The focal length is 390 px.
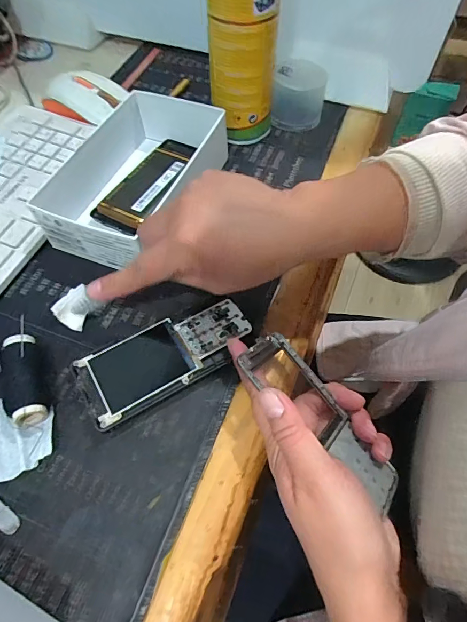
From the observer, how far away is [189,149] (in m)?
0.405

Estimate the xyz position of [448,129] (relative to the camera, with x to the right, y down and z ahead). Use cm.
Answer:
(16.6, -14.1, 30.2)

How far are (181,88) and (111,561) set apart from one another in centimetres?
48.4

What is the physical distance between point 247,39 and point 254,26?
11mm

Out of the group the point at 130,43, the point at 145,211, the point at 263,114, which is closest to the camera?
the point at 145,211

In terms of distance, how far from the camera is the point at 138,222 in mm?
348

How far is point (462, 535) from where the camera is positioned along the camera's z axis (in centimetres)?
19.3

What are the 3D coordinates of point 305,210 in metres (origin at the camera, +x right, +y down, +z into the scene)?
(0.047, -0.066, 0.256)

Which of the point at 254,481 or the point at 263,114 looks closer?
the point at 254,481

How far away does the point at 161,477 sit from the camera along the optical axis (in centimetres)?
25.4

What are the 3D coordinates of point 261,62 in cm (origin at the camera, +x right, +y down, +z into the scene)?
(2.5, -22.7, 35.6)

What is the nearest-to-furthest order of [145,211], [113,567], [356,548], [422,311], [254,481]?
[356,548] < [113,567] < [254,481] < [145,211] < [422,311]

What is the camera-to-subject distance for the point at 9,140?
0.395 metres

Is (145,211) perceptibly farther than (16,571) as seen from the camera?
Yes

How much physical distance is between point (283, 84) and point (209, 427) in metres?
0.353

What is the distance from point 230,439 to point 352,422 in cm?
8.7

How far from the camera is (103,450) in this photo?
26.4 centimetres

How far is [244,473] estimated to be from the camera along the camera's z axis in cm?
26.3

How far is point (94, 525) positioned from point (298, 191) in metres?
0.255

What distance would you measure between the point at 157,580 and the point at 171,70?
0.536m

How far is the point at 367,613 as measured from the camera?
0.190 m

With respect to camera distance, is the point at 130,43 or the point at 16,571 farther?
the point at 130,43

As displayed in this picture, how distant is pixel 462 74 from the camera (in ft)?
4.315
